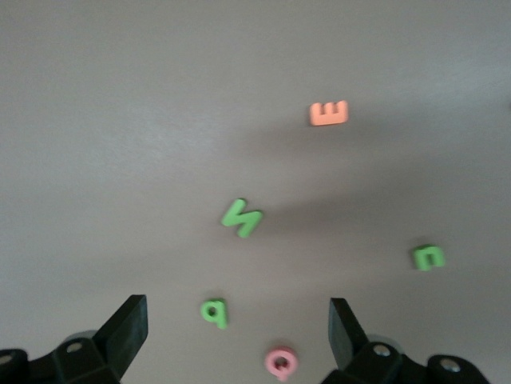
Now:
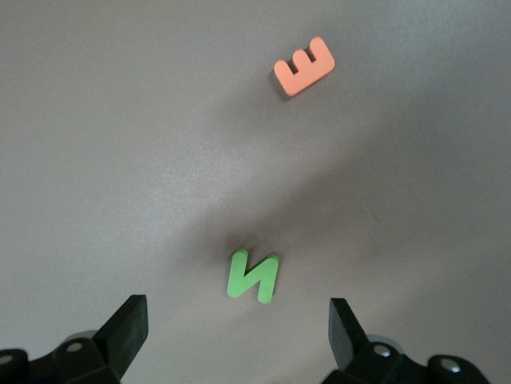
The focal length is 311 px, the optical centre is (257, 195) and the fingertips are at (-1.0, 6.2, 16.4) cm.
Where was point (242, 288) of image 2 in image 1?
[232, 222]
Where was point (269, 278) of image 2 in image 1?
[252, 223]
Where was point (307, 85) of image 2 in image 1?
[326, 124]
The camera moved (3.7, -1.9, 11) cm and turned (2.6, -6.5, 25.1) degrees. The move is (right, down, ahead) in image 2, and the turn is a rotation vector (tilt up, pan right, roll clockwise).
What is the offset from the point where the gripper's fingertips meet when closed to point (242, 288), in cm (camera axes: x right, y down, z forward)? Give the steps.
Same point in image 1: (232, 222)
Lens distortion: small
Corrected for the turn = (232, 222) rotated by (-2.6, 6.5, -25.1) degrees = (283, 236)
Parallax in y = 236 − 288 = -52 px
Pixels from centre = 236 − 195 = 41 px
Depth = (focal length × move down − pixels from centre × move ahead) ÷ parallax = (311 × (-1.9) − 41 × 11) ÷ (-52) = (-590.9 − 451) ÷ (-52) = -1041.9 ÷ (-52) = 20.0 cm
Right of the camera = (x − centre x) × depth ÷ focal length = (242 − 257) × 20.0 ÷ 311 = -1.0 cm
Down from the camera = (y − centre y) × depth ÷ focal length = (288 − 195) × 20.0 ÷ 311 = 6.0 cm
Offset = (right, down, depth) − fingertips = (-1.0, 6.0, 20.0) − (-1.0, 6.2, 16.4) = (0.0, -0.2, 3.6) cm
Is that point where the fingertips would close? no
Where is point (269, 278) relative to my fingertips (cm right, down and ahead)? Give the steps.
Same point in image 1: (252, 223)
Lens distortion: small
Corrected for the turn = (252, 223) rotated by (-2.6, 6.5, -25.1) degrees = (302, 229)
Parallax in y = 229 − 278 = -49 px
Pixels from centre = 229 − 195 = 34 px
Depth = (focal length × move down − pixels from centre × move ahead) ÷ parallax = (311 × (-1.9) − 34 × 11) ÷ (-49) = (-590.9 − 374) ÷ (-49) = -964.9 ÷ (-49) = 19.7 cm
Right of the camera = (x − centre x) × depth ÷ focal length = (269 − 257) × 19.7 ÷ 311 = 0.8 cm
Down from the camera = (y − centre y) × depth ÷ focal length = (278 − 195) × 19.7 ÷ 311 = 5.3 cm
Offset = (right, down, depth) − fingertips = (0.8, 5.3, 19.7) − (-1.0, 6.2, 16.4) = (1.8, -0.9, 3.3) cm
Is that point where the fingertips would close? no
